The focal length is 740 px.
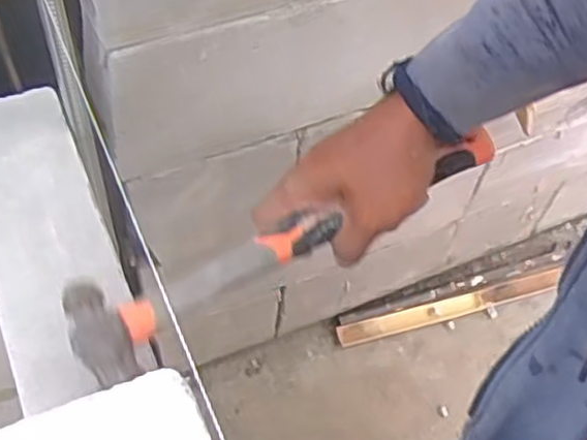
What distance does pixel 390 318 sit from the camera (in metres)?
1.52

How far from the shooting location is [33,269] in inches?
22.93

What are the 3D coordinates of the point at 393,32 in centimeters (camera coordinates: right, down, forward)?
(11.8, -22.1, 87.4)

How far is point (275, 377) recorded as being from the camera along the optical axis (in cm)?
144.0

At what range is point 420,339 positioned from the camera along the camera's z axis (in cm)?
152.0

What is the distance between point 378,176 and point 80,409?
23.8 cm

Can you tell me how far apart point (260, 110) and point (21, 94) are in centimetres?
28.7

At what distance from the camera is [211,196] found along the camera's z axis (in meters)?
0.98

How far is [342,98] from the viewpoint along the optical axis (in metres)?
0.93

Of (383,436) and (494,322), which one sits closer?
(383,436)

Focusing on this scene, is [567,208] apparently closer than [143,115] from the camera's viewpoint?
No

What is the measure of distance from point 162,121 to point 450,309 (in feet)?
3.03

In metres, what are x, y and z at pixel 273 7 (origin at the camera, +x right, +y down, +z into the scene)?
(-0.021, -0.217, 0.757)

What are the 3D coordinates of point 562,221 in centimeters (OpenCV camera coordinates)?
(60.8, 0.3, 167.7)

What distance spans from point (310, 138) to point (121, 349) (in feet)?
1.75

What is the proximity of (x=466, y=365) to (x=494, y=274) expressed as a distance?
0.683ft

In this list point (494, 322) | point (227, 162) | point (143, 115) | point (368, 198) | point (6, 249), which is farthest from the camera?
point (494, 322)

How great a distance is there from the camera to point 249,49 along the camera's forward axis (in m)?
0.79

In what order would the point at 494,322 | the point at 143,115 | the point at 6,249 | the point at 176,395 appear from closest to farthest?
the point at 176,395 < the point at 6,249 < the point at 143,115 < the point at 494,322

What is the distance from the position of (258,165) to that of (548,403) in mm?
641

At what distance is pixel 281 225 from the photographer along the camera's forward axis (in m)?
0.52

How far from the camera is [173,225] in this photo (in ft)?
3.24

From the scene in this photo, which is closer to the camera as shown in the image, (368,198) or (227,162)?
(368,198)
